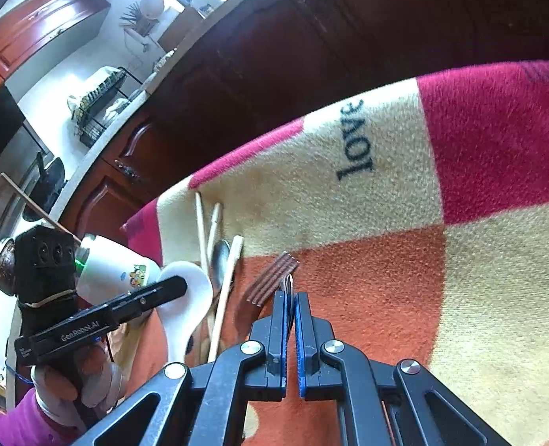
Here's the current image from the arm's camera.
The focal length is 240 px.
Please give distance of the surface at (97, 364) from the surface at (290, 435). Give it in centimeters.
Straight line: 18.1 centimeters.
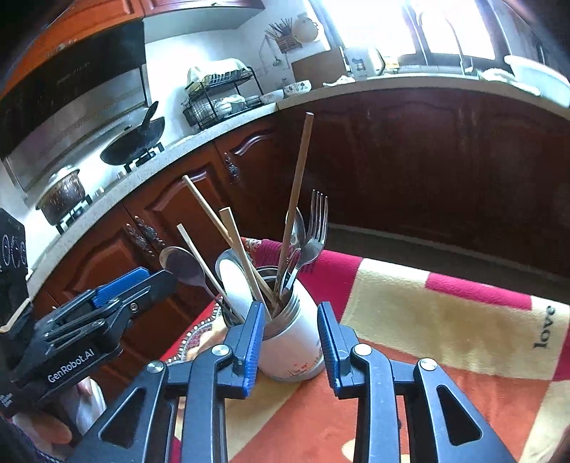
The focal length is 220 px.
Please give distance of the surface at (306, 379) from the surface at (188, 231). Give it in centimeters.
Straight line: 66.7 centimeters.
